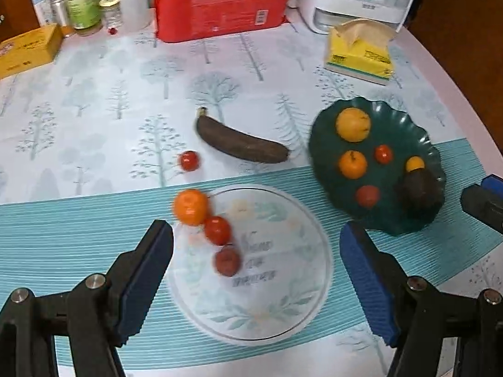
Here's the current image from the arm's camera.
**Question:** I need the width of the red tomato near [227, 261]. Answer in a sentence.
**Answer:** The red tomato near [227, 261] has a width of 3 cm.

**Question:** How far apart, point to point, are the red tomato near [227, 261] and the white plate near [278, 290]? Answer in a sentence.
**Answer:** The distance from the red tomato near [227, 261] to the white plate near [278, 290] is 7 cm.

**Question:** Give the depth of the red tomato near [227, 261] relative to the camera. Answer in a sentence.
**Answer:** The red tomato near [227, 261] is at a depth of 29 cm.

